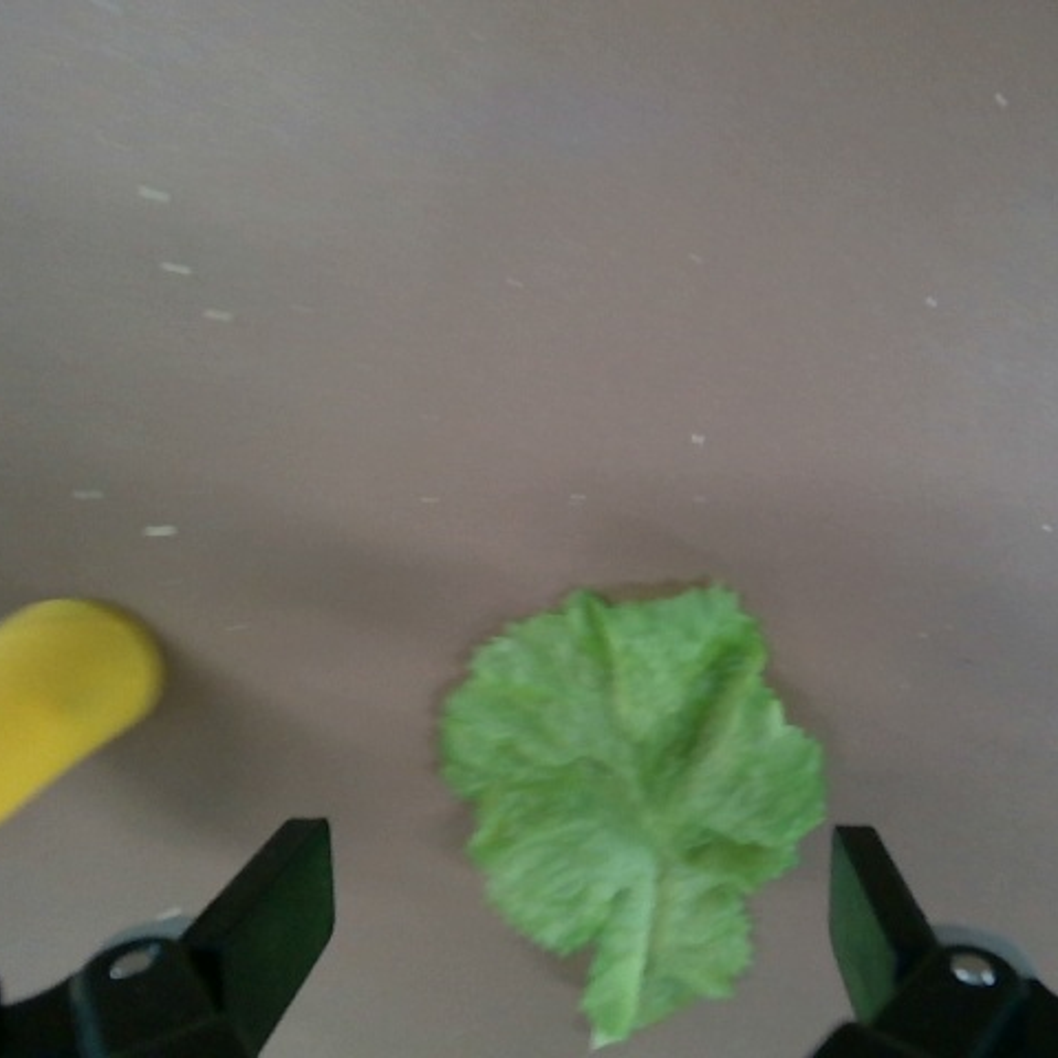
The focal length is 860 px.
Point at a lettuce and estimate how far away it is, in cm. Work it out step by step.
Position in the image: (635, 776)
Endpoints: (488, 877), (787, 725)
Size in pixels = √((787 - 488)² + (877 - 725)²) = 335 px
True size ≈ 10.5 cm
Depth = focal length × true size / size in pixels = 860 × 10.5 / 335 = 27.0 cm
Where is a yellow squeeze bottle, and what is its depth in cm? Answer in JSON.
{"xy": [62, 673], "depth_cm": 23.0}
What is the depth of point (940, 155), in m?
0.238
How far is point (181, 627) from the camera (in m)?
0.264
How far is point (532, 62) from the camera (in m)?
0.228
